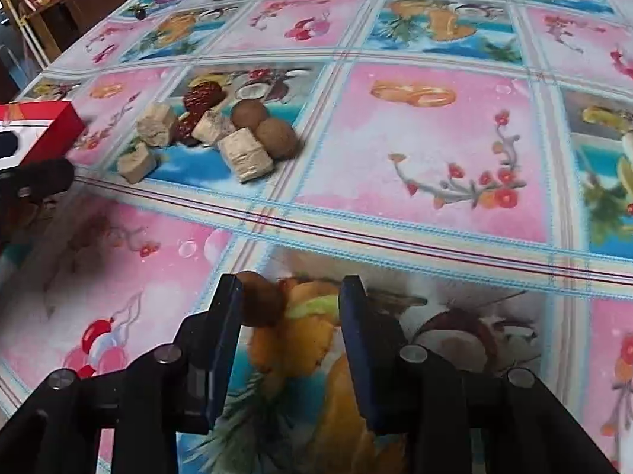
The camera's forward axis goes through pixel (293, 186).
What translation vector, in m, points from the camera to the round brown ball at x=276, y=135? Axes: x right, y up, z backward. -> [-0.007, 0.029, -0.191]
